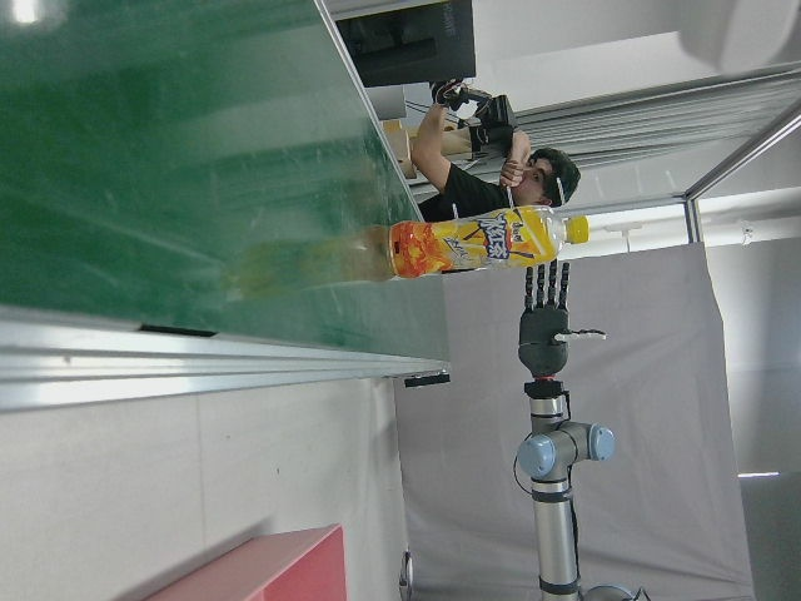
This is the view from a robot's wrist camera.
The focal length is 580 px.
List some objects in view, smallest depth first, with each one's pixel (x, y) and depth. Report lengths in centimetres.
1. orange drink bottle: [521, 236]; 64.1 cm
2. red box: [306, 565]; 66.5 cm
3. black monitor: [429, 41]; 118.4 cm
4. gray curtain: [663, 515]; 157.5 cm
5. gray curtain: [651, 122]; 271.7 cm

